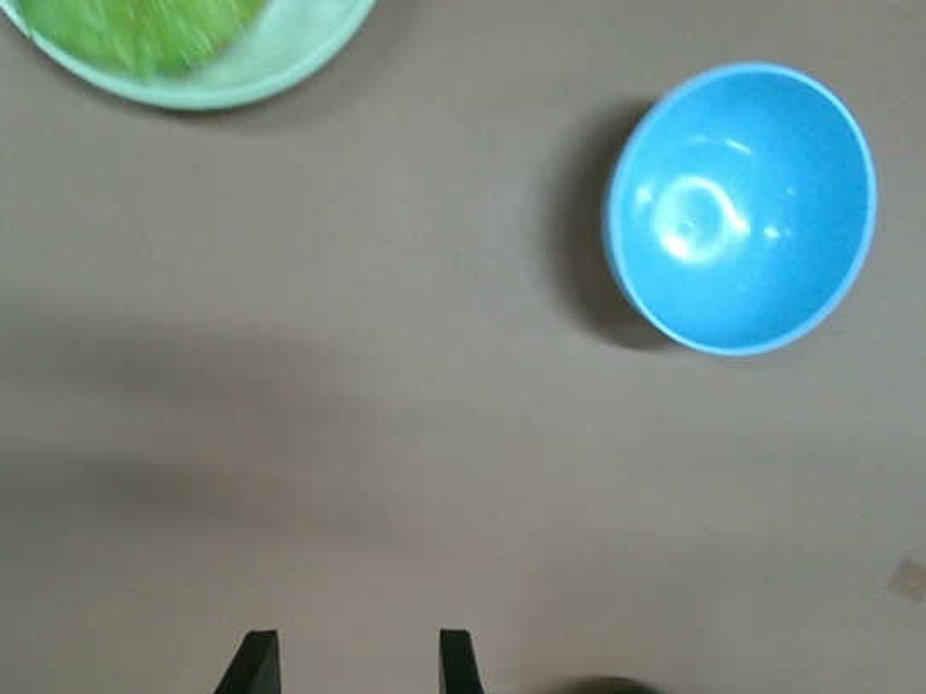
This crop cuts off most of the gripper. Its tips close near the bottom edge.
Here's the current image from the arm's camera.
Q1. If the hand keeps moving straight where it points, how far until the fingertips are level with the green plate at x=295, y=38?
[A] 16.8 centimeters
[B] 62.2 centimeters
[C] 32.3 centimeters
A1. [A] 16.8 centimeters

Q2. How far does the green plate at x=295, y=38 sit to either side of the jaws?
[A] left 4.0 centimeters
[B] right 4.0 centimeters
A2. [A] left 4.0 centimeters

